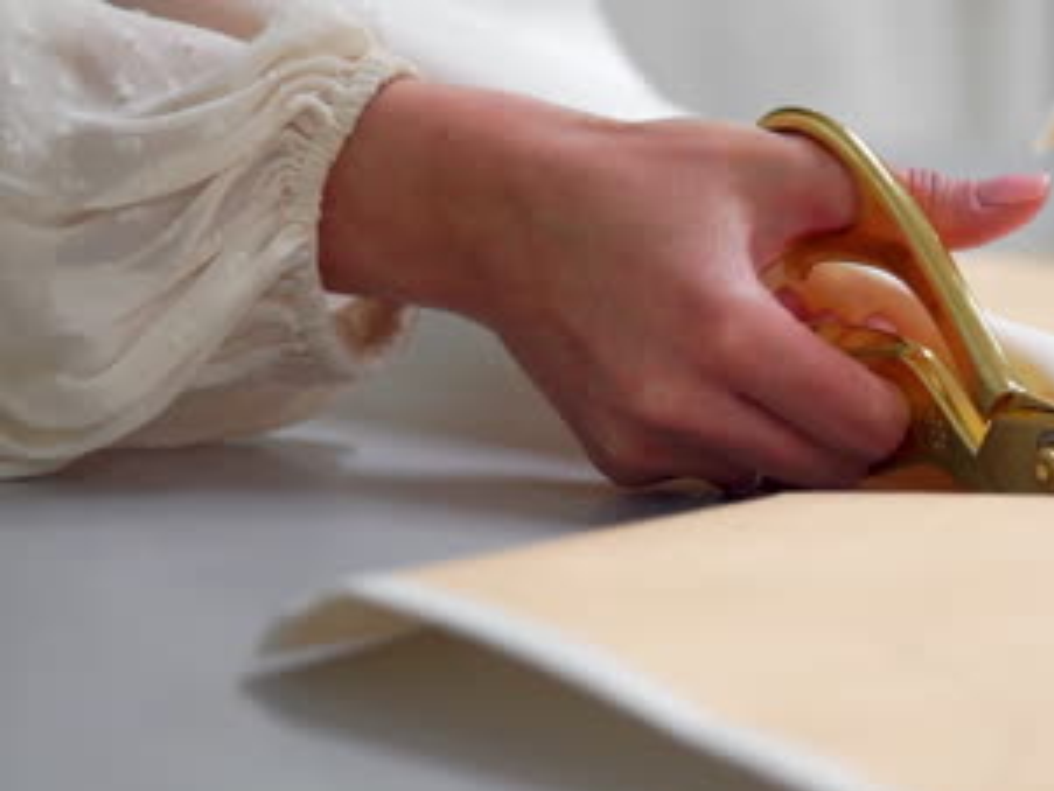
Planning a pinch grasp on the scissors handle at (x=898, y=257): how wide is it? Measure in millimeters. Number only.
49
